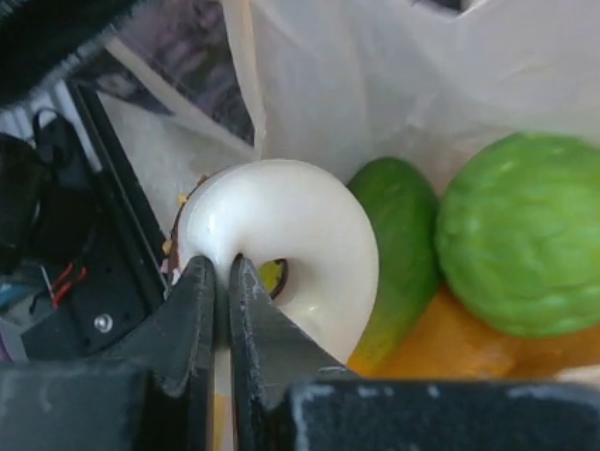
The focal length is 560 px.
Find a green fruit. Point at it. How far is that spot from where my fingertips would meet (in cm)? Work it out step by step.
Where the fingertips would meet: pixel (223, 269), depth ≈ 14.9 cm
Green fruit: pixel (551, 228), depth ≈ 17.7 cm
Ahead = object depth − fingertip depth = 17.7 − 14.9 = 2.8 cm
Right of the fingertips ≈ 10.5 cm
Down from the fingertips ≈ -1.0 cm
Total distance = √(ahead² + right² + down²) = √(2.8² + 10.5² + (-1.0)²) = 10.9 cm
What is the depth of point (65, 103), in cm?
49.1
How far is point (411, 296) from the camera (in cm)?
22.8
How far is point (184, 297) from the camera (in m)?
0.111
